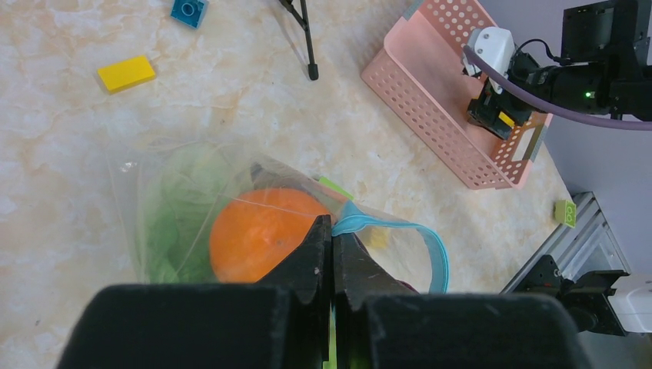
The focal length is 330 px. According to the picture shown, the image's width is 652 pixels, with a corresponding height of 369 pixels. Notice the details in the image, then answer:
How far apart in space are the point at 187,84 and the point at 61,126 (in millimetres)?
133

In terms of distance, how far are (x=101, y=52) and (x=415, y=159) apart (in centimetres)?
42.7

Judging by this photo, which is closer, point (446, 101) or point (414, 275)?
point (414, 275)

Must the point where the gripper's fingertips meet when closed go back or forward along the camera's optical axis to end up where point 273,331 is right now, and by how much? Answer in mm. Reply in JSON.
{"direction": "back", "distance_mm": 117}

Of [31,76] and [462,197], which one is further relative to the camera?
[462,197]

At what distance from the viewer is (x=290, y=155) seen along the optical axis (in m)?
0.432

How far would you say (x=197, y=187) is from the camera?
1.251 ft

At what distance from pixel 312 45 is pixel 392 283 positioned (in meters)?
0.451

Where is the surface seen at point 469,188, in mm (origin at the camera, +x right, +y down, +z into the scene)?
(233, 7, 559)

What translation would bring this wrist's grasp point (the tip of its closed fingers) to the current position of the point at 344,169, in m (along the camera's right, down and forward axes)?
(0.019, -0.040, 0.314)

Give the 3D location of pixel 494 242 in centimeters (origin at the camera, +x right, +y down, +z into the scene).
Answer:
(28.0, 9.9, 56.6)

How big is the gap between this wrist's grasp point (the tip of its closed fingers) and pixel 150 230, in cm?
28.4

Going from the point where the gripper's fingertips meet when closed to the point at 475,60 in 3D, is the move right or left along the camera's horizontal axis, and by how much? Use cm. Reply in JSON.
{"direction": "right", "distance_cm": 17.8}

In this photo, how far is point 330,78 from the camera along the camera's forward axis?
47.5 centimetres

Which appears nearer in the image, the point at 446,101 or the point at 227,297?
the point at 227,297

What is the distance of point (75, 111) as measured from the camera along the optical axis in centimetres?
33.9

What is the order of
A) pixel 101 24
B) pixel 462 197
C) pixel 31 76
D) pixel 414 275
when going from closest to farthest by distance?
pixel 31 76 < pixel 101 24 < pixel 414 275 < pixel 462 197

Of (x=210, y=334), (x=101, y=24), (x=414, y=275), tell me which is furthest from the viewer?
(x=414, y=275)

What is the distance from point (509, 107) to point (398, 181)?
183mm

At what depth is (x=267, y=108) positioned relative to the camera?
42.8 centimetres

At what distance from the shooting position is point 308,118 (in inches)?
17.74

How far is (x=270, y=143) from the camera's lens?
0.423 meters

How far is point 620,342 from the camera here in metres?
0.663

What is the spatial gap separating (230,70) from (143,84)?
101 millimetres

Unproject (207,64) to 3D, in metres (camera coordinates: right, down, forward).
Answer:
(-0.151, -0.147, 0.404)

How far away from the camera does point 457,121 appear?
0.562 metres

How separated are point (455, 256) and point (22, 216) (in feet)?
1.767
